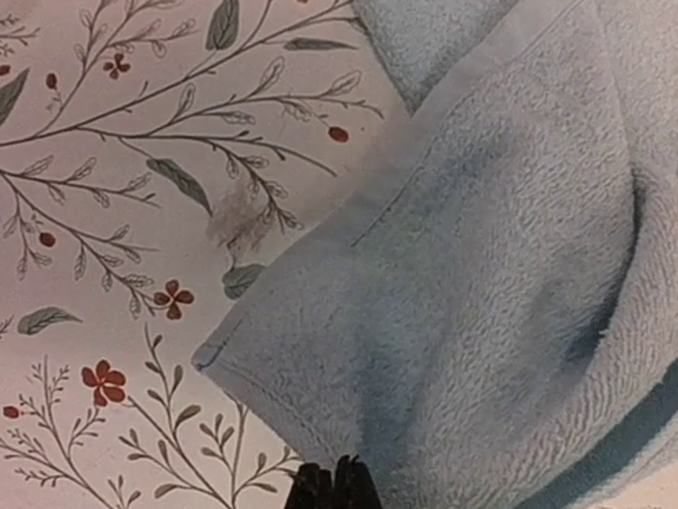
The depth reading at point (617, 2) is 205 millimetres.
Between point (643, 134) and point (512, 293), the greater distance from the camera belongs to point (643, 134).
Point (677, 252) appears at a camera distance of 172 millimetres.
